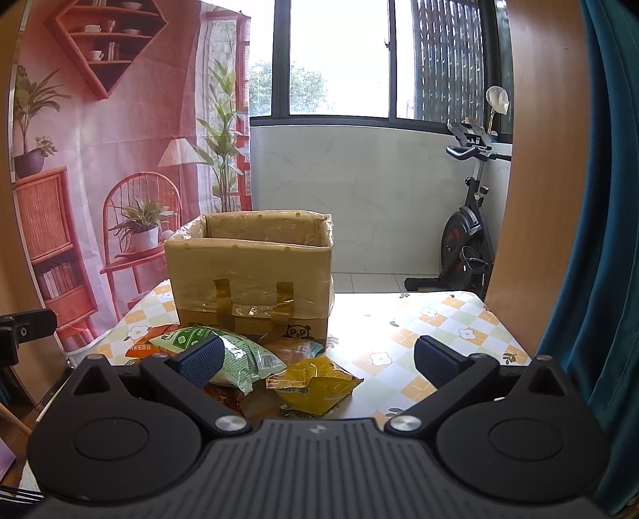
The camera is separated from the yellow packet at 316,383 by 14.4 inches.
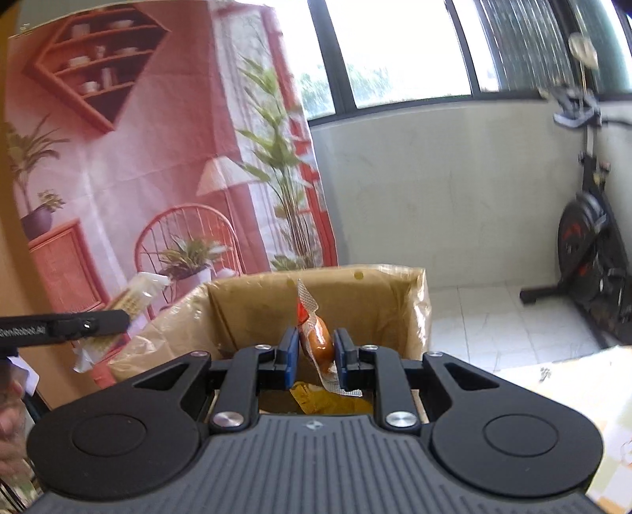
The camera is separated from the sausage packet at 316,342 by 4.8 inches.
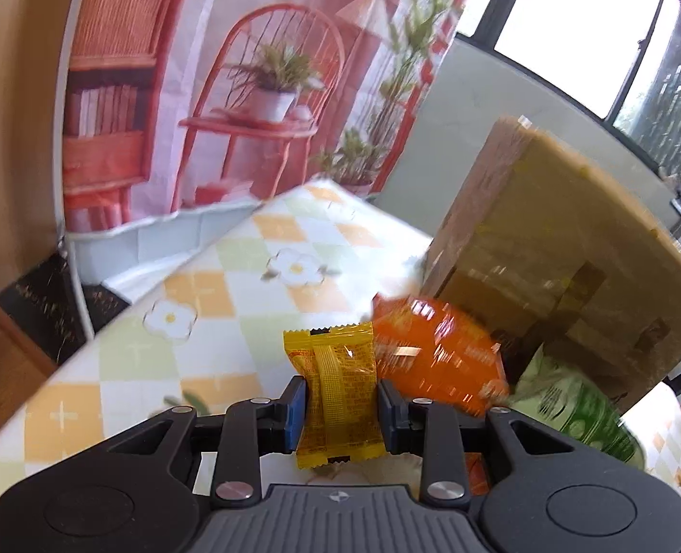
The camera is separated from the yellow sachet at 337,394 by 5.2 inches.
